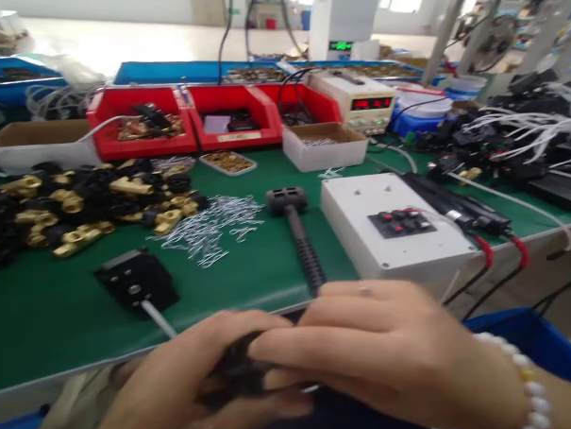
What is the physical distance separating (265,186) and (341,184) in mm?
162

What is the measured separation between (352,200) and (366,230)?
68mm

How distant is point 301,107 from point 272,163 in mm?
265

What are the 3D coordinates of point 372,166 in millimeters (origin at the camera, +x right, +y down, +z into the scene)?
(176, -129, 573)

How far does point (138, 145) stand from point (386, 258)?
0.510 m

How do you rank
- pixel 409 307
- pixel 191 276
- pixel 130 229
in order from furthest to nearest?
pixel 130 229 → pixel 191 276 → pixel 409 307

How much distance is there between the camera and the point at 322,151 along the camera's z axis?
1.751ft

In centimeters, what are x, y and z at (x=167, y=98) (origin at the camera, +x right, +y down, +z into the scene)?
(-27.4, -36.4, 70.0)

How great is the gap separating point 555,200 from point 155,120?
2.635 ft

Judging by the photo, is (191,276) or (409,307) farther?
(191,276)

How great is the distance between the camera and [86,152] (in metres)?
0.537

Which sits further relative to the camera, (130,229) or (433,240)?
(130,229)

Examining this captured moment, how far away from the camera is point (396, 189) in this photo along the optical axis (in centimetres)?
41.0

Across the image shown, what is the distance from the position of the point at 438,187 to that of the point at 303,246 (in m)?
0.284

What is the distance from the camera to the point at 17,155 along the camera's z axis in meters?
0.511

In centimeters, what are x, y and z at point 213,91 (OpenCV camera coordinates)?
(-17.4, -40.4, 71.5)

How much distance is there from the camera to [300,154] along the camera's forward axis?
1.763 ft

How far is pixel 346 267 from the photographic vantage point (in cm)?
42.3

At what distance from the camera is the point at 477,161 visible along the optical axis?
0.555 m

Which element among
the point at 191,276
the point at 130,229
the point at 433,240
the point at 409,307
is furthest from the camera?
the point at 130,229

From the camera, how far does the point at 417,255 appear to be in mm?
313

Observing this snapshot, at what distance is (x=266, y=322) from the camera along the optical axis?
0.552 ft
